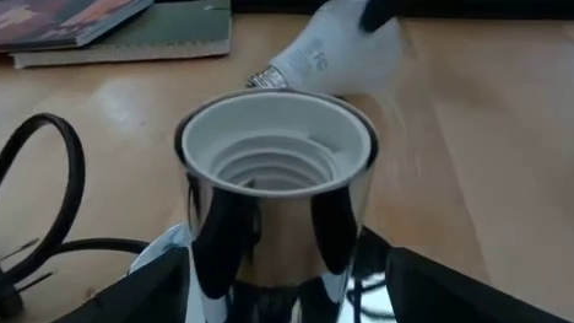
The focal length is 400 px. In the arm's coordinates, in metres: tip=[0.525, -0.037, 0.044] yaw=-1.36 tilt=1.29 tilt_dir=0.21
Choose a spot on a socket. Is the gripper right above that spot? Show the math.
Socket: at (276, 236)
Spot straight below the gripper: (287, 263)
Error right in the picture ≈ -0.005 m
Error up in the picture ≈ -0.018 m (measured parallel to the ground, though from here the point appears above the landing spot)
Picture right, in the arm's axes = (cos(yaw), sin(yaw)) = (cos(-1.36), sin(-1.36)) = (0.209, -0.978)
Picture up, in the arm's axes = (-sin(yaw), cos(yaw)) = (0.978, 0.209)
Move = error right * picture right + error up * picture up = -0.005 * (0.209, -0.978) + (-0.018) * (0.978, 0.209) = (-0.019, 0.001) m
Target = tip + move = (0.525, -0.037) + (-0.019, 0.001) = (0.506, -0.036) m
Length of the move = sqrt((-0.019)^2 + 0.001^2) = 0.019 m
Lined up (within 0.02 m)? 0.019 < 0.02, so yes
